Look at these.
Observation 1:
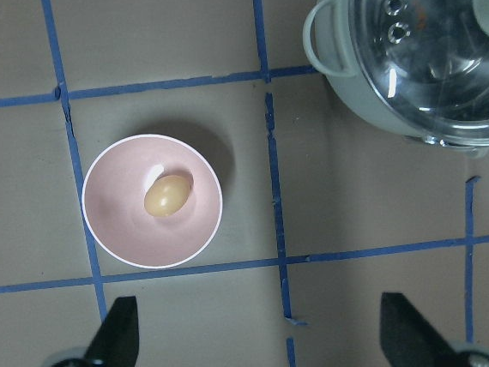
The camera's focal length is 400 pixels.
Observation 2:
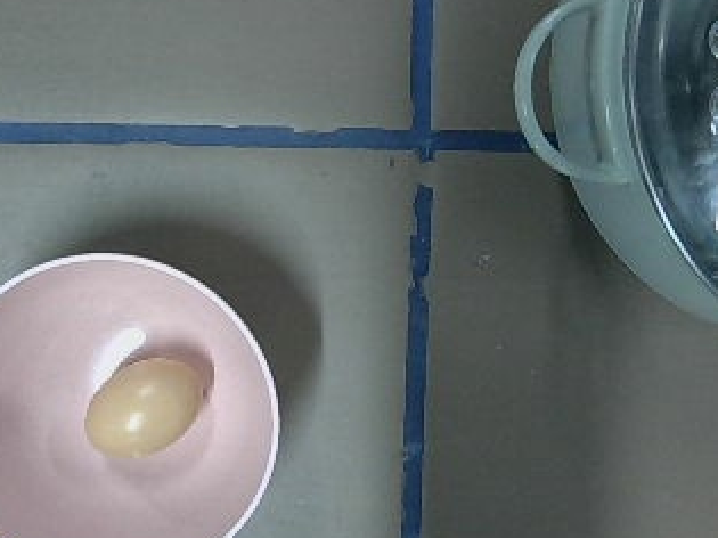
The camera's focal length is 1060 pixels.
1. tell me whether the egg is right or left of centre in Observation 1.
left
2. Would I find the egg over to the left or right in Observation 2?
left
